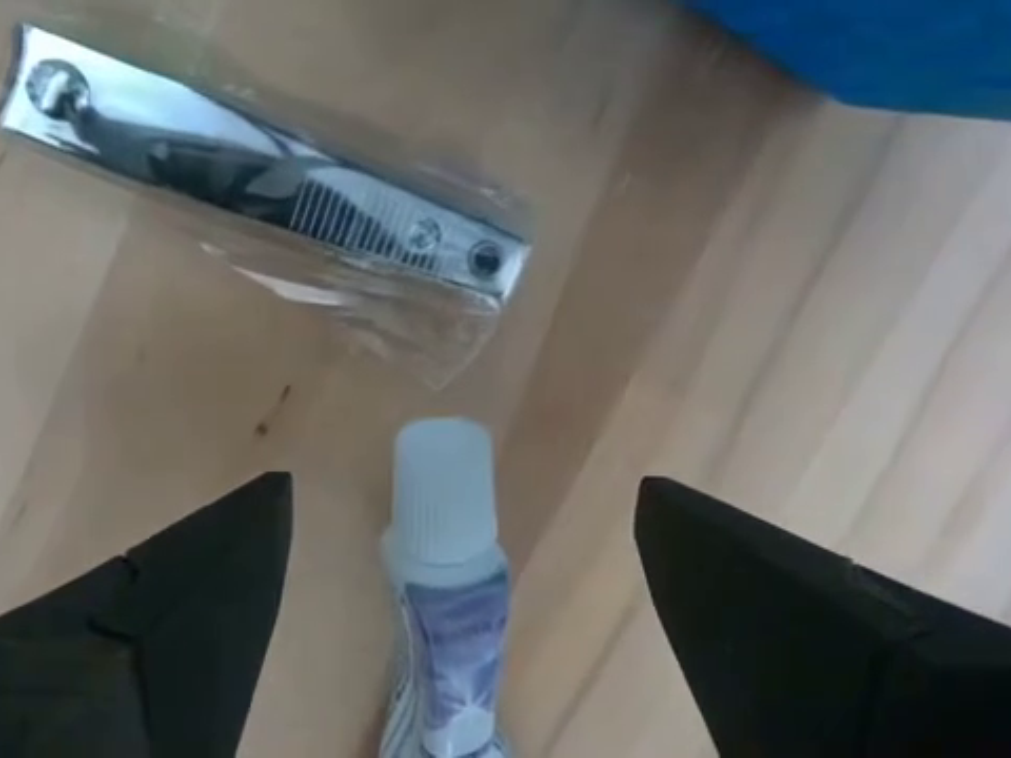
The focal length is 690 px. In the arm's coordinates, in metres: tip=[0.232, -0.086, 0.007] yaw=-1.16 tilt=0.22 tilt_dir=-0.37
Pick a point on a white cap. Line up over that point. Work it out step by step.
White cap: pixel (445, 519)
Spot straight below the gripper: (479, 501)
Error right in the picture ~ -0.007 m
Error up in the picture ~ 0.000 m
Picture right, in the arm's axes = (cos(yaw), sin(yaw)) = (cos(-1.16), sin(-1.16)) = (0.399, -0.917)
Picture up, in the arm's axes = (-sin(yaw), cos(yaw)) = (0.917, 0.399)
Move = error right * picture right + error up * picture up = -0.007 * (0.399, -0.917) + 0.000 * (0.917, 0.399) = (-0.003, 0.006) m
New position = tip + move = (0.232, -0.086) + (-0.003, 0.006) = (0.229, -0.080) m
Distance to move = sqrt((-0.003)**2 + 0.006**2) = 0.007 m
Lined up before the move (within 0.02 m)? 0.007 < 0.02, so yes
